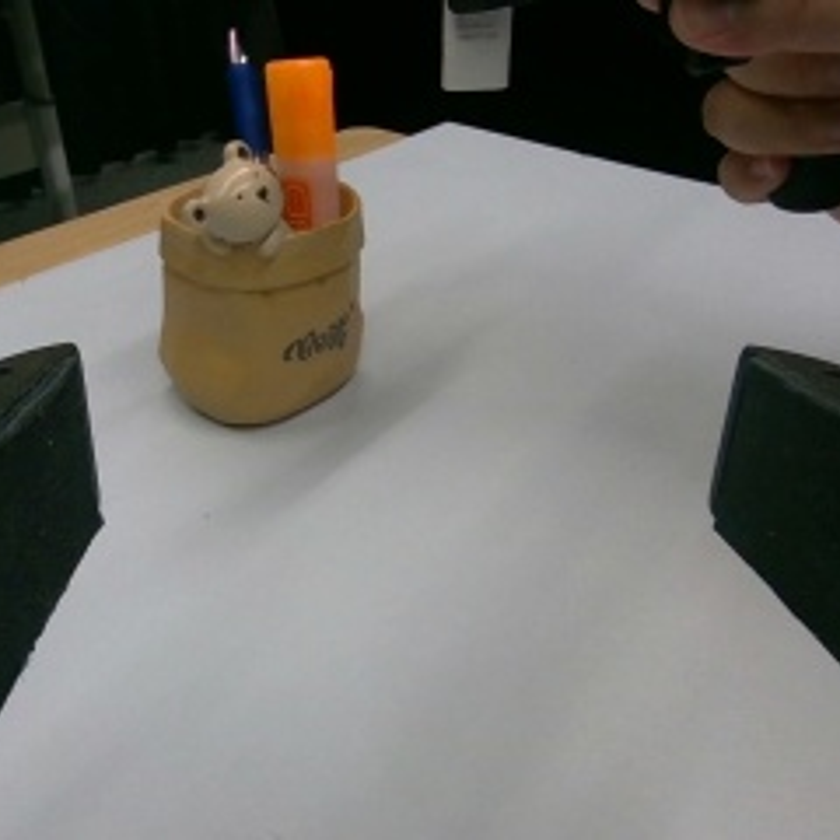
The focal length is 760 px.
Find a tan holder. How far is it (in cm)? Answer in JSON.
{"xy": [264, 323], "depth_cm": 27.8}
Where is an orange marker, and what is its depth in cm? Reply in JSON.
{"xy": [302, 78], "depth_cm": 28.2}
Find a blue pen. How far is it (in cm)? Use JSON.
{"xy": [250, 113], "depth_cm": 30.7}
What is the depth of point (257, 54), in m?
1.503
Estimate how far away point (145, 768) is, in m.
0.190
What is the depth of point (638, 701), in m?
0.207
